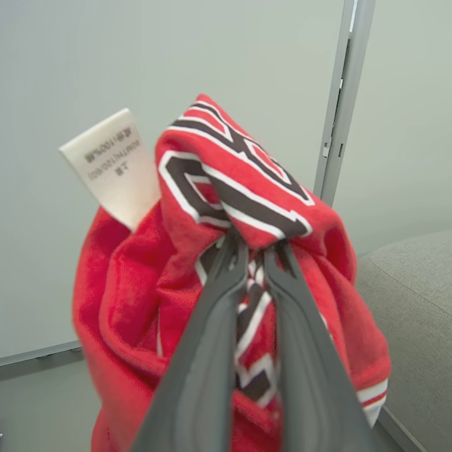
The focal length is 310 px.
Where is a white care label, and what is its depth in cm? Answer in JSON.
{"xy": [110, 159], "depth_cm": 9.1}
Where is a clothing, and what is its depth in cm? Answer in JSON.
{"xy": [227, 187], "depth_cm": 8.7}
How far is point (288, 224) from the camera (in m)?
0.089
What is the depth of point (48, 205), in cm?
52.2
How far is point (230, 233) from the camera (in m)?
0.094
